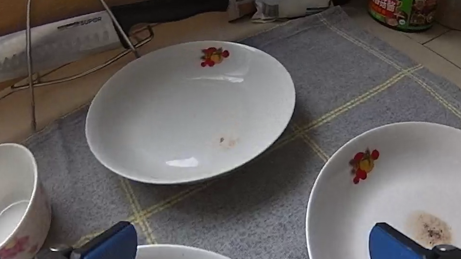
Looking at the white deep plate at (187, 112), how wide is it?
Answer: 18.0 cm
